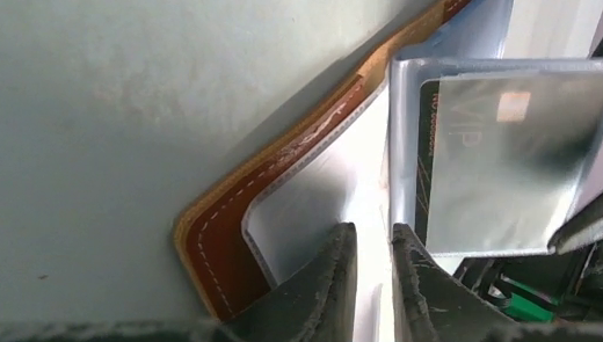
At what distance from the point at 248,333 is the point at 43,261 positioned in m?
0.031

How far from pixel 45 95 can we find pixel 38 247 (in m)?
0.022

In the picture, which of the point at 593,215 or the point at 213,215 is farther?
the point at 593,215

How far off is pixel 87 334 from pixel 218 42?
0.061 m

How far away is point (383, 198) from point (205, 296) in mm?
81

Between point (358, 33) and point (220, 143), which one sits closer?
point (220, 143)

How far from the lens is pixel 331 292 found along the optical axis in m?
0.091

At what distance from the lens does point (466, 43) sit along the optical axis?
15.8 centimetres

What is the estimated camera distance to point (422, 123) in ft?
0.440

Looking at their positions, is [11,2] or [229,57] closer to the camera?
[11,2]

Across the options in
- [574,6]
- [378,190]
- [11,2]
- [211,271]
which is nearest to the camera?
[11,2]

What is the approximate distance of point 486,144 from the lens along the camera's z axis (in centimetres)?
13.5

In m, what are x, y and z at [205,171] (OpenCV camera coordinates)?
(-0.017, 0.000, 0.097)

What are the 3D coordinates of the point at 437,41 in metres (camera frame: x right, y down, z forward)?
(0.040, -0.038, 0.141)

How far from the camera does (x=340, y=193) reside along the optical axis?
13.9 centimetres

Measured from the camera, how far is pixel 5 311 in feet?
0.248

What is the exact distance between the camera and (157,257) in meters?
0.096

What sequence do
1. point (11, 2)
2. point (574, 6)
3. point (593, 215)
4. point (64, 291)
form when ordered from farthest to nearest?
1. point (574, 6)
2. point (593, 215)
3. point (64, 291)
4. point (11, 2)

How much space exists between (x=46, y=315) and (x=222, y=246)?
3.2 centimetres

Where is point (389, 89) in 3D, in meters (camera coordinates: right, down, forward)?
(0.025, -0.023, 0.137)

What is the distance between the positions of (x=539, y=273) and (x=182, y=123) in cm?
40.8

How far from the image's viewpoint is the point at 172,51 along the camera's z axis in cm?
8.1

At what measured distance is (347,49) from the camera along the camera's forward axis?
0.120 meters
